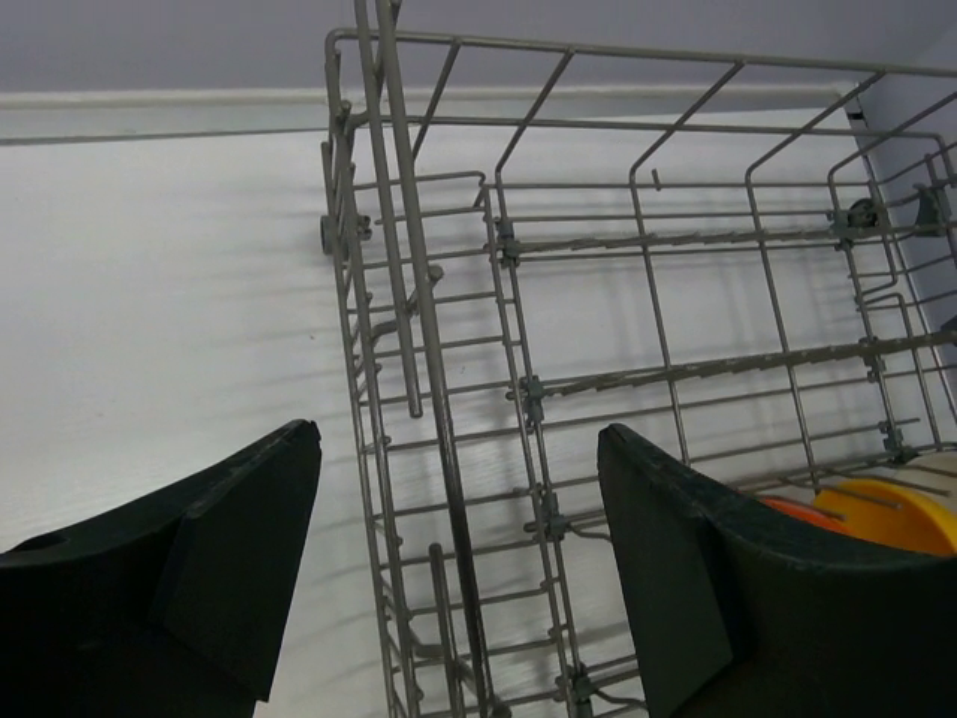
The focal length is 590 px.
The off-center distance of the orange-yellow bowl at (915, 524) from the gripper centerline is 266 mm to the right.
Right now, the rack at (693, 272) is 371 mm from the gripper tips.
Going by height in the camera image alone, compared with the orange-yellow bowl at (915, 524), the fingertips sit higher.
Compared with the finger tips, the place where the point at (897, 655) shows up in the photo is lower.
